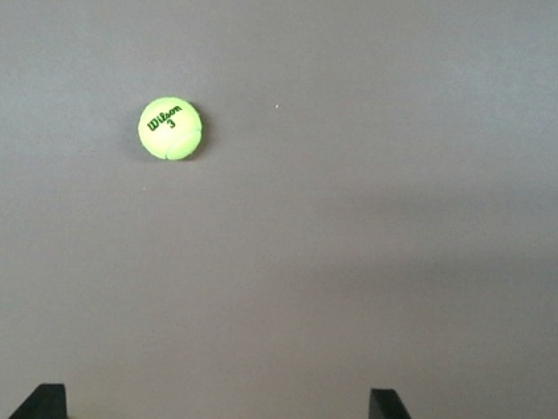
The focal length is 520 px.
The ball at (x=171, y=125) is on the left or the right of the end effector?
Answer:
left
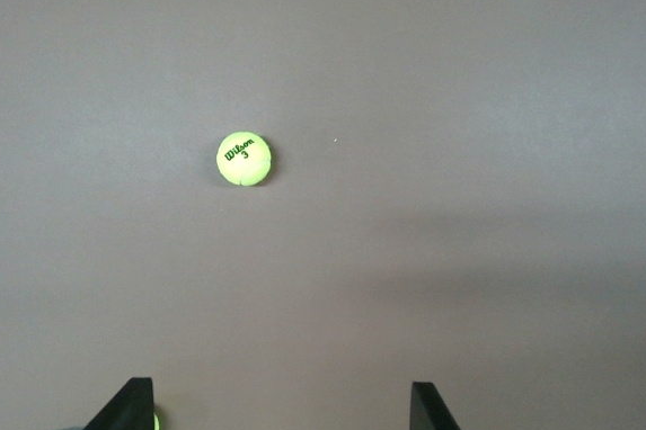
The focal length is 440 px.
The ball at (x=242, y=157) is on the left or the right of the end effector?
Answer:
left
